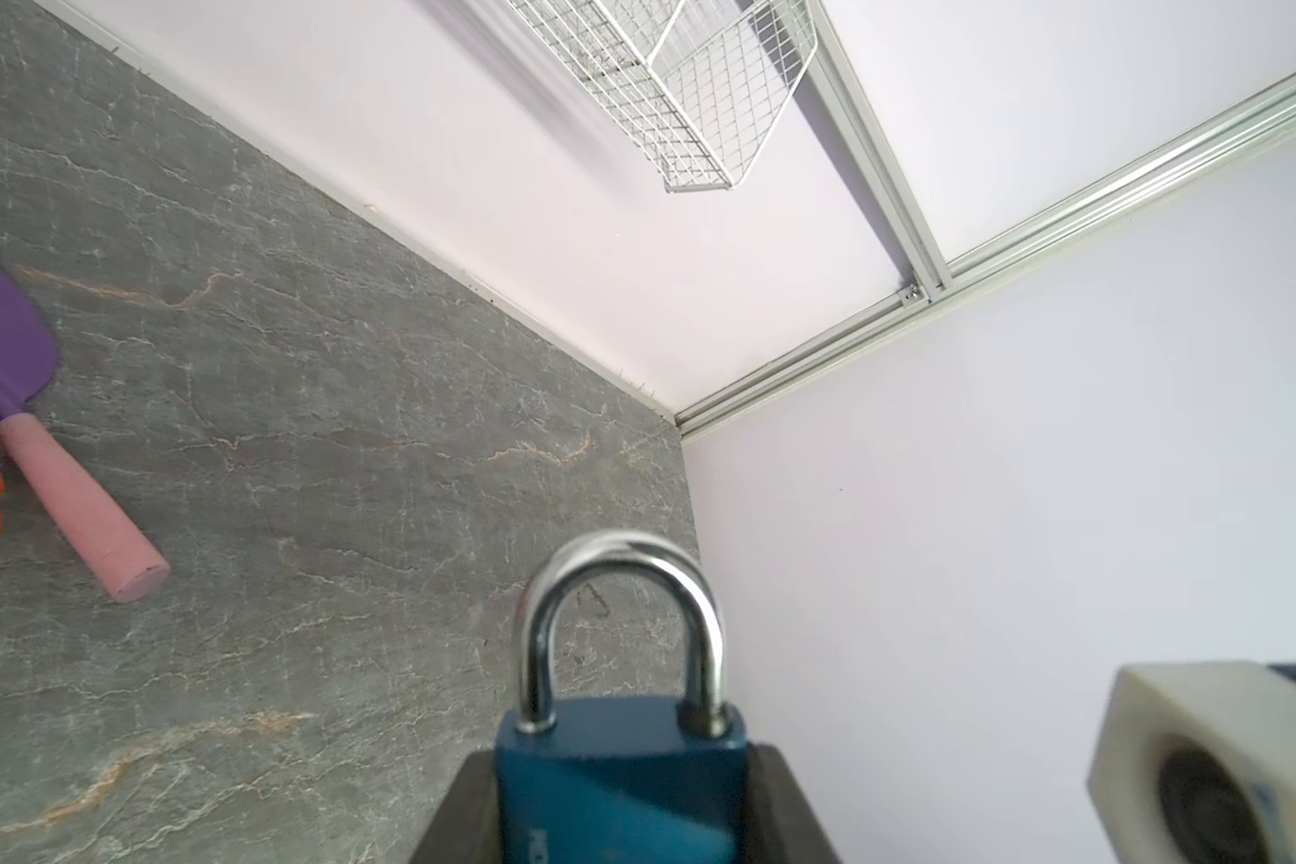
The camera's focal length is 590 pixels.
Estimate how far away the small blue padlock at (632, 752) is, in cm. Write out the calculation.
Actual size ≈ 3.5 cm
Edges: (496, 752), (745, 752)
Apparent size = 745 - 496 = 249 px
Distance = focal length × actual size / apparent size = 590 × 3.5 / 249 = 8.3 cm
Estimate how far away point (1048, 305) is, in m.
0.676
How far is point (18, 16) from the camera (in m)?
0.379
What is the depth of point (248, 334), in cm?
42.1
